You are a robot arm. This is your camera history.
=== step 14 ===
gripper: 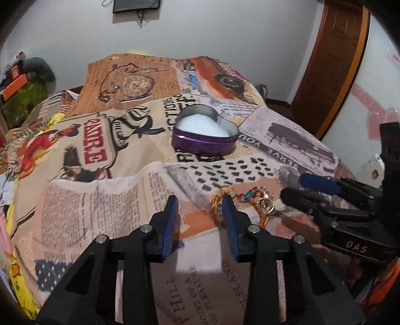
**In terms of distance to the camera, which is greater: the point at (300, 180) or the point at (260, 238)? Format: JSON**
{"estimate": "point at (300, 180)"}

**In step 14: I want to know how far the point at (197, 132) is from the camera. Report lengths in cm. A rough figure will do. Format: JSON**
{"estimate_cm": 22}

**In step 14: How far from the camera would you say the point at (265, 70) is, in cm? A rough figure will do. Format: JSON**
{"estimate_cm": 149}

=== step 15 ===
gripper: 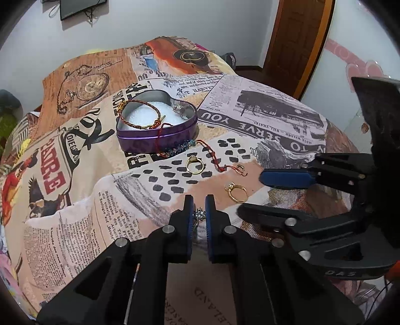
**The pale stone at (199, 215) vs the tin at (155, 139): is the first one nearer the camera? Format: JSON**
{"estimate": true}

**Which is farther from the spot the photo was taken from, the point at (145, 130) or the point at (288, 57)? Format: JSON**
{"estimate": "point at (288, 57)"}

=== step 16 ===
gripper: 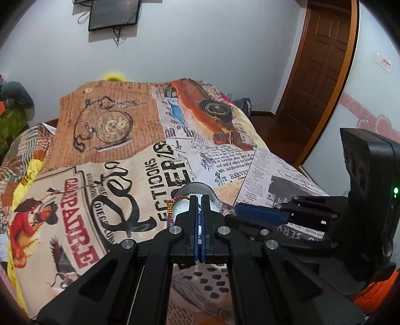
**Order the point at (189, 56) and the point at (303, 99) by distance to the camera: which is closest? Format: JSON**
{"estimate": "point at (189, 56)"}

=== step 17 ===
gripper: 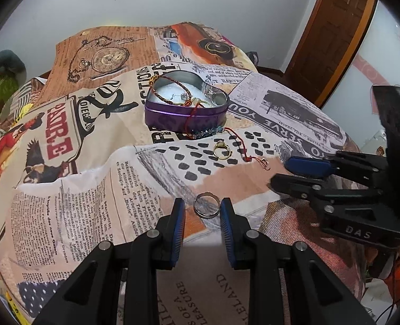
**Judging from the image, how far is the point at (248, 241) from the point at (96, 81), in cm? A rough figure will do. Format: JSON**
{"estimate_cm": 49}

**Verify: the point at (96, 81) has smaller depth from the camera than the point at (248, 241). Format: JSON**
{"estimate": false}

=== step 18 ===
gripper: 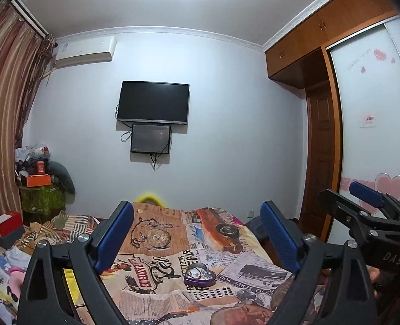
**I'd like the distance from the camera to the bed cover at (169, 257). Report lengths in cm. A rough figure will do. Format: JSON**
{"estimate_cm": 61}

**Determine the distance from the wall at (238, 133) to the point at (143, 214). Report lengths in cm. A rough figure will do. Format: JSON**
{"estimate_cm": 139}

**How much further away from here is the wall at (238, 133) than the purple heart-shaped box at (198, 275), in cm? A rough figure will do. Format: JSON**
{"estimate_cm": 143}

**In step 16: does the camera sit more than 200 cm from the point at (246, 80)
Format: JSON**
{"estimate": false}

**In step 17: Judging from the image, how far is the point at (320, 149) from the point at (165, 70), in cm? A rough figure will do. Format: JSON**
{"estimate_cm": 28}

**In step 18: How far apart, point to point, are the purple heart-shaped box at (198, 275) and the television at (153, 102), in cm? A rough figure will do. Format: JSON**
{"estimate_cm": 156}

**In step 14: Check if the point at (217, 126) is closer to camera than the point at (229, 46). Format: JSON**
{"estimate": true}

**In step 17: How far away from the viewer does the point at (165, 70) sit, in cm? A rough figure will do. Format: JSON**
{"estimate_cm": 25}

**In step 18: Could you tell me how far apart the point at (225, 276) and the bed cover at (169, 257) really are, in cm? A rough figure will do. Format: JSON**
{"estimate_cm": 25}

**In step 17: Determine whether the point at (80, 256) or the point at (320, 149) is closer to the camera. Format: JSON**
{"estimate": "point at (80, 256)"}

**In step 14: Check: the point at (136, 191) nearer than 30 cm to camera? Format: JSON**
{"estimate": true}

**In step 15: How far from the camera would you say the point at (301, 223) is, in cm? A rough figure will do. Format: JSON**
{"estimate_cm": 8}

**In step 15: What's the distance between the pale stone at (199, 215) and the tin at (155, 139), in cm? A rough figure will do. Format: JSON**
{"estimate_cm": 9}

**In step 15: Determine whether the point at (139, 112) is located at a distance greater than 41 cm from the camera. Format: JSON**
{"estimate": false}

